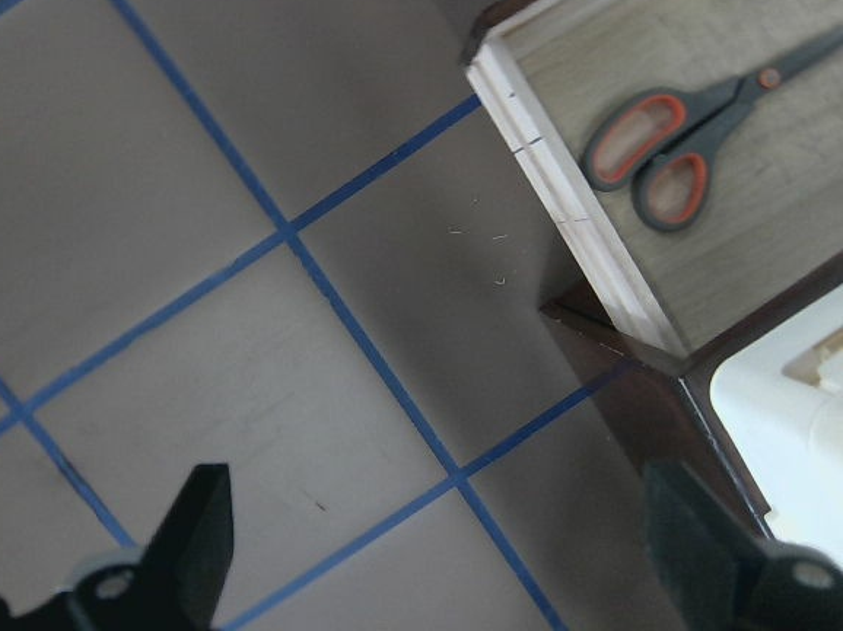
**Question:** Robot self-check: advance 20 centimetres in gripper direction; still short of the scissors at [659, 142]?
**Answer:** yep

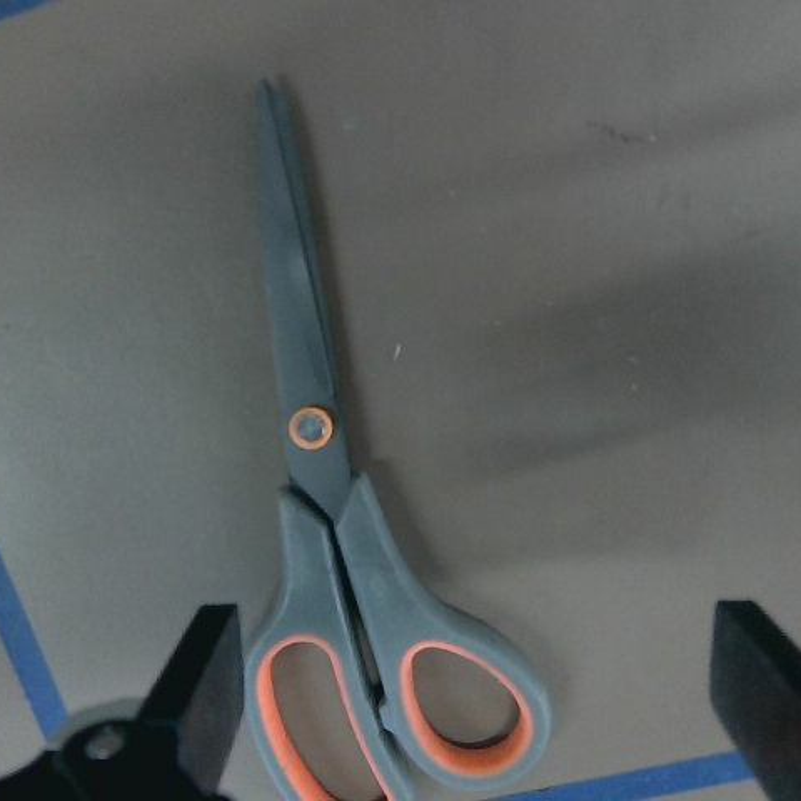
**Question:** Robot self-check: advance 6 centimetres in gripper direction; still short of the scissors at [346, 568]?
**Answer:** nope

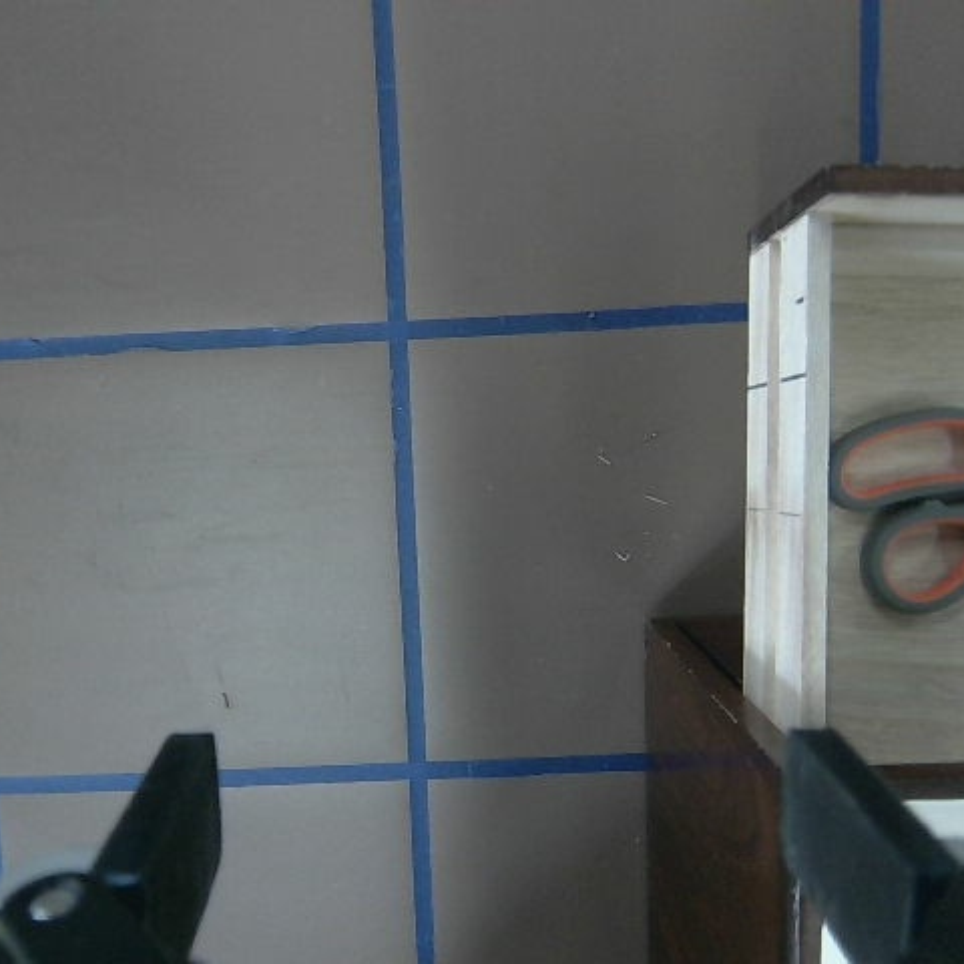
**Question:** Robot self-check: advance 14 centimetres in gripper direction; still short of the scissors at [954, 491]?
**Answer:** yep

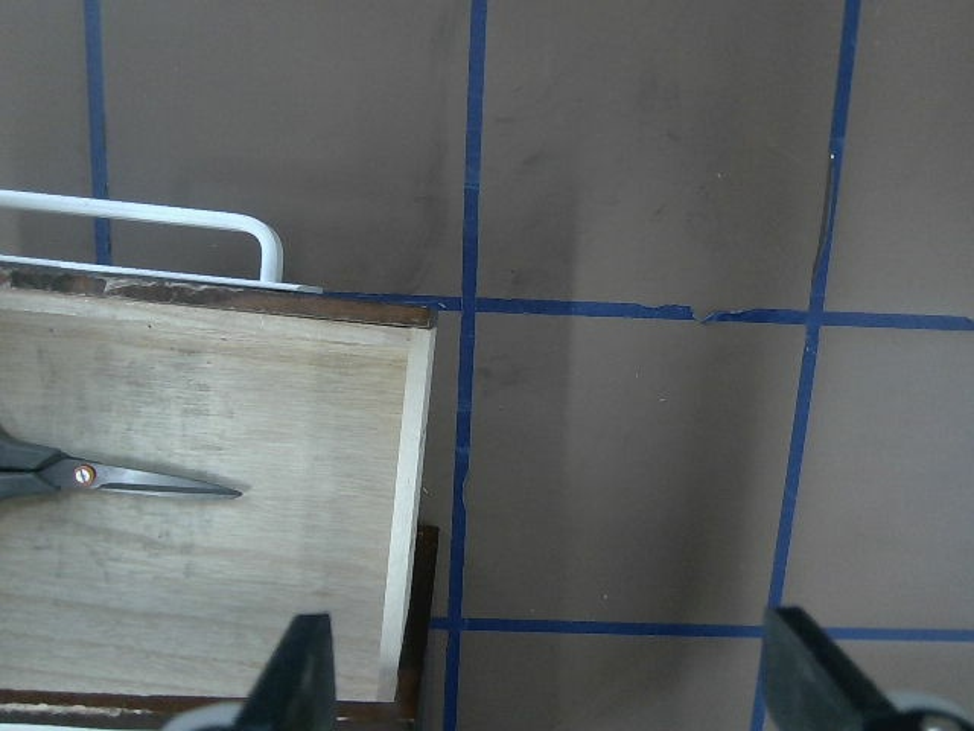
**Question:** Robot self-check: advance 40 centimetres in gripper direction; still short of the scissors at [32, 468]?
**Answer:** nope

